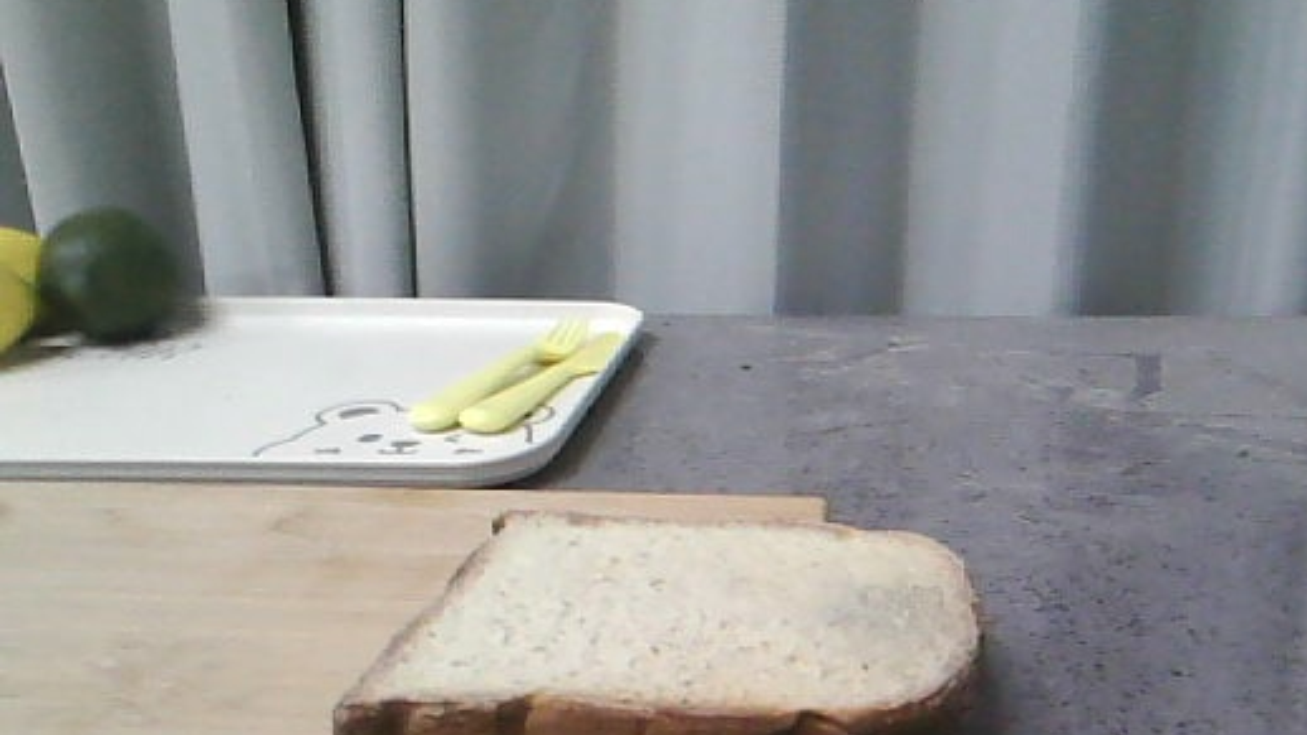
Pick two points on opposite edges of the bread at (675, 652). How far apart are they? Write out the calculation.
Actual size ≈ 13.7 cm
Edge pixels: (392, 642), (974, 663)
Size in pixels = √((974 - 392)² + (663 - 642)²) = 582 px
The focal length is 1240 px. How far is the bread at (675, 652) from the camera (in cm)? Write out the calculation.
Distance from the camera = focal length × actual size / size in pixels = 1240 × 13.7 / 582 = 29.2 cm
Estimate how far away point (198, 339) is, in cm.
67.3
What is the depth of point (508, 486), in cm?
48.4
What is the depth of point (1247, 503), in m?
0.461
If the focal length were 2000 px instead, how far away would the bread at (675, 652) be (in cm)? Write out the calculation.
Distance from the camera = focal length × actual size / size in pixels = 2000 × 13.7 / 582 = 47.1 cm
